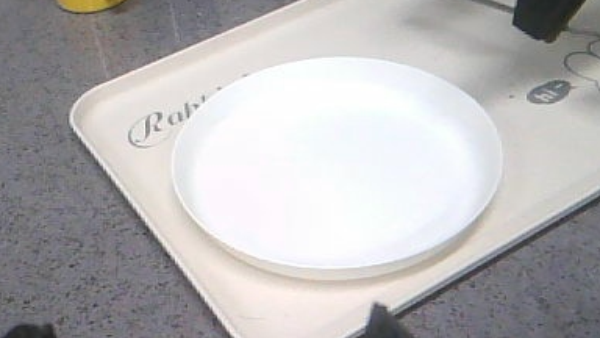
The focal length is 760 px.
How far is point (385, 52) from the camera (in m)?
0.53
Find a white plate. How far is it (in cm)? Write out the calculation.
Position in the image: (328, 169)
Edge pixels: (172, 168), (500, 168)
Size in the image = 500 - 172 = 328 px
Physical size ~ 18.1 cm
Distance = focal length * physical size / size in the image = 760 * 18.1 / 328 = 41.9 cm
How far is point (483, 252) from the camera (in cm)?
37.8
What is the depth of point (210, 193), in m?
0.44
